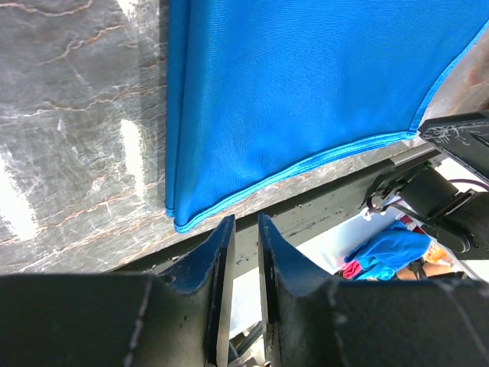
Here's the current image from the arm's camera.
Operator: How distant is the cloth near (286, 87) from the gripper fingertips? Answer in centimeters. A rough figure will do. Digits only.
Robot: 7
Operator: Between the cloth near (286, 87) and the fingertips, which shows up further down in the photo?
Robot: the fingertips
